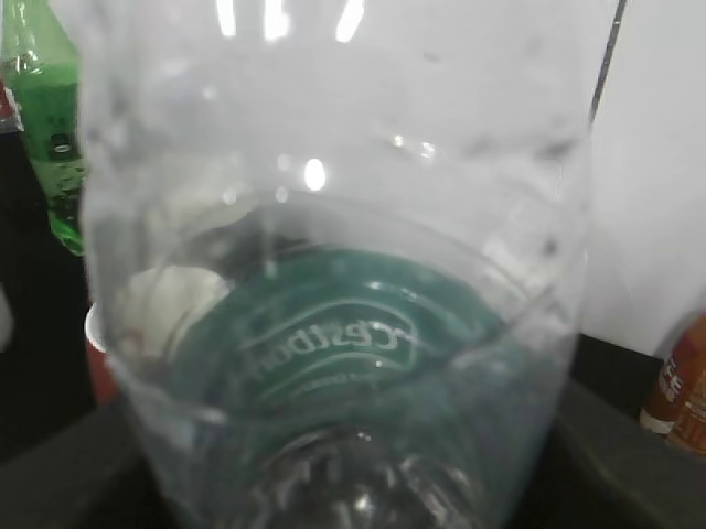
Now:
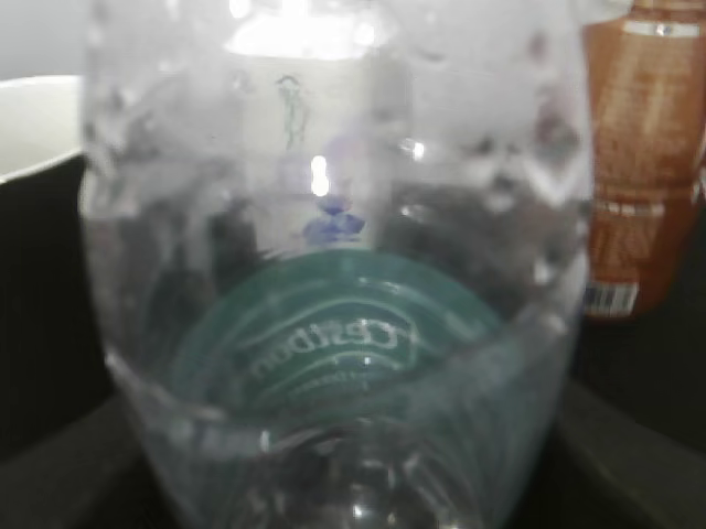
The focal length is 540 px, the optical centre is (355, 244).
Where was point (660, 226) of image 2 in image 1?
out of view
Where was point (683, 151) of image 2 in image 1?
out of view
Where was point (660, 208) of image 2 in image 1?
out of view
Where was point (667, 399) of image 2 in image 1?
out of view
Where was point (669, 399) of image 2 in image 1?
out of view
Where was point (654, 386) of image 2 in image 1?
out of view
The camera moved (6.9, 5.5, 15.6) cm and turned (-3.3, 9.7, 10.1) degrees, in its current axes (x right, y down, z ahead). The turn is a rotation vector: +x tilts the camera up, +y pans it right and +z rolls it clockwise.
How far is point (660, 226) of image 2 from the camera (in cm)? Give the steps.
Match in image 1: out of view, so can't triangulate
Depth ≈ 15.8 cm
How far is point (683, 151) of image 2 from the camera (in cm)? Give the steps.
Match in image 1: out of view, so can't triangulate
Depth ≈ 14.9 cm
